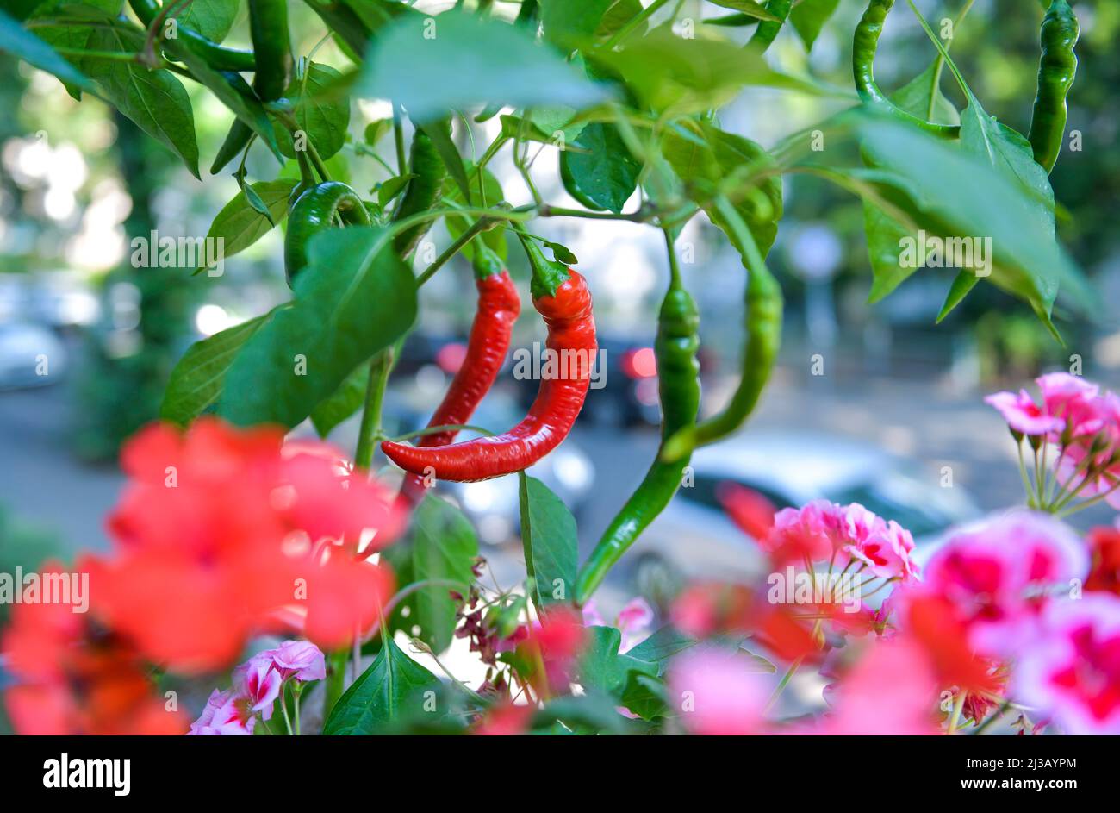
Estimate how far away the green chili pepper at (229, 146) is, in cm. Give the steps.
Opposite edges: (241, 121), (212, 174)
Real span ≈ 3.8 cm
Apparent span = √((241 − 212)² + (174 − 121)²) = 60 px
Focal length ≈ 900 px
Distance from the camera = focal length × real span ÷ apparent span = 900 × 3.8 ÷ 60 = 57.0 cm
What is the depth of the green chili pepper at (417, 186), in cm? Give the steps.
Opposite edges: (431, 141), (402, 256)
Real span ≈ 7.4 cm
Apparent span = √((431 − 402)² + (256 − 141)²) = 119 px
Distance from the camera = focal length × real span ÷ apparent span = 900 × 7.4 ÷ 119 = 56.0 cm
